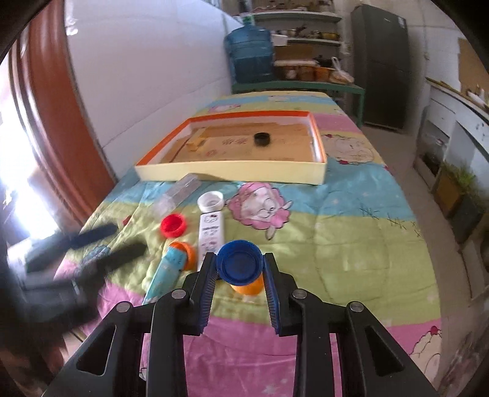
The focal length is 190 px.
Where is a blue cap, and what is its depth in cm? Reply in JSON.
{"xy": [240, 259], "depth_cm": 12.2}
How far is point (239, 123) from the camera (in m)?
0.418
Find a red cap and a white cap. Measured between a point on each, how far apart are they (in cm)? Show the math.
Red cap: at (174, 225), depth ≈ 21.6 cm
White cap: at (211, 202), depth ≈ 22.5 cm
Offset across the image ≈ 5.3 cm
Depth offset = 22.5 - 21.6 = 0.9 cm
Straight-line distance = √(offset across the image² + depth offset²) = √(5.3² + 0.9²) = 5.4 cm
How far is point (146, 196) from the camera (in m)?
0.268
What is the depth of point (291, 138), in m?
0.327
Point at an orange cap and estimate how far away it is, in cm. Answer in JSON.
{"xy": [185, 247], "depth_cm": 16.9}
